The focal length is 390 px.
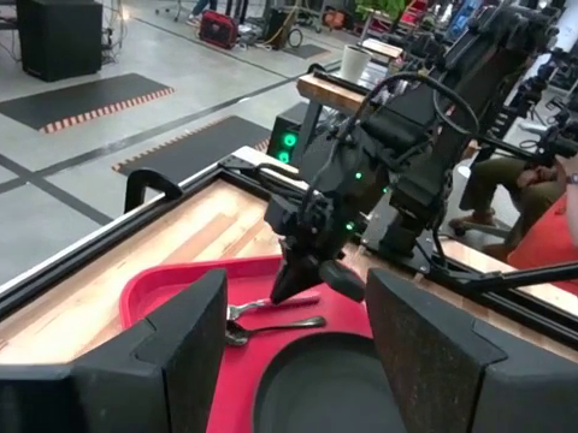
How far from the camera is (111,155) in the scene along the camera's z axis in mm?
2340

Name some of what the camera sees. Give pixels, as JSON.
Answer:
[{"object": "red shirt", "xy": [549, 250]}]

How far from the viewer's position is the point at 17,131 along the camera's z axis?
7.485 feet

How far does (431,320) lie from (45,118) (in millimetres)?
3018

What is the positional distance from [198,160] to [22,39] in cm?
176.2

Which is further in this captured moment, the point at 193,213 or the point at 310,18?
the point at 310,18

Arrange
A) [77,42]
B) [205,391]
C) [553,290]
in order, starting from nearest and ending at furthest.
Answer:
1. [205,391]
2. [553,290]
3. [77,42]

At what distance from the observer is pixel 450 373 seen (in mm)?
69

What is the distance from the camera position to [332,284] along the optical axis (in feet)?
1.351

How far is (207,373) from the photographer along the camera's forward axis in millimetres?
80

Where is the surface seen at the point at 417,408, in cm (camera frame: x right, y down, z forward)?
(2.6, 3.9, 8.0)

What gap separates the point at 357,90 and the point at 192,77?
261.1cm

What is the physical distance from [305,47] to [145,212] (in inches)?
219.34

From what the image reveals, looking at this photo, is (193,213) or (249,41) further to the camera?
(249,41)

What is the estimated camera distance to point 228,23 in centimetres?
490.3

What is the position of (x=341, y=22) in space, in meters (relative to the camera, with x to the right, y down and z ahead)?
(0.709, -2.667, 5.394)

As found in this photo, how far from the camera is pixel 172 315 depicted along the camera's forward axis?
0.073 m

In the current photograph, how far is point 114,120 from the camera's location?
2737 mm
